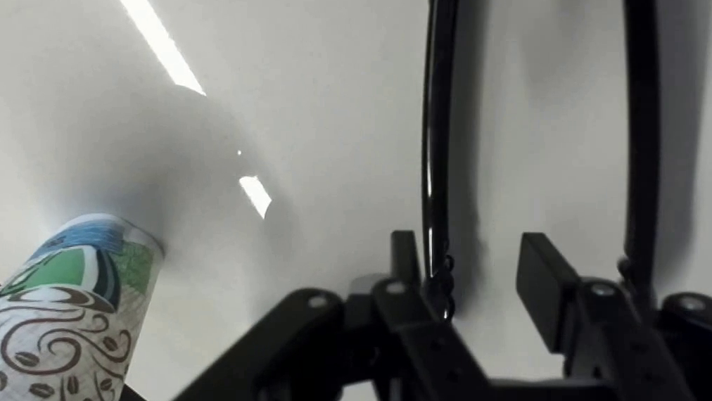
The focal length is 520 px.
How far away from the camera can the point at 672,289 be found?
0.900ft

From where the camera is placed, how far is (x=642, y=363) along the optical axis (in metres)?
0.089

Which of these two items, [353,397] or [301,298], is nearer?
[301,298]

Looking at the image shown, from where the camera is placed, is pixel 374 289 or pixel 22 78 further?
pixel 22 78

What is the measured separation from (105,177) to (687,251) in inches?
11.55

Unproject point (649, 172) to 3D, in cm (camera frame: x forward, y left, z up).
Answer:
(21.5, -12.4, 1.2)

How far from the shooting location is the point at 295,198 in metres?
0.258

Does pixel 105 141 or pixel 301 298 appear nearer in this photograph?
pixel 301 298

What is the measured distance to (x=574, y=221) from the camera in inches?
9.83

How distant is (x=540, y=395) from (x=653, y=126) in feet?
0.508

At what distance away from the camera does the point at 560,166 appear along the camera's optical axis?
22.9 cm

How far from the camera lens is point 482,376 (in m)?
0.087

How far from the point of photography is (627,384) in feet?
0.274

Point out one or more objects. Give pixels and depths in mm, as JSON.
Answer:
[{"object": "patterned cup", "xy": [55, 341], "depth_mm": 217}, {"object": "black utensil", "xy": [439, 88], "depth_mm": 201}]

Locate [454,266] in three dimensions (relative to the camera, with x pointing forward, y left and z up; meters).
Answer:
(0.278, -0.054, -0.036)

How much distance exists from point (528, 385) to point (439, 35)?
0.134m

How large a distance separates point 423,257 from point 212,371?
0.187 m

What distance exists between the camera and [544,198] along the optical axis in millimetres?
242
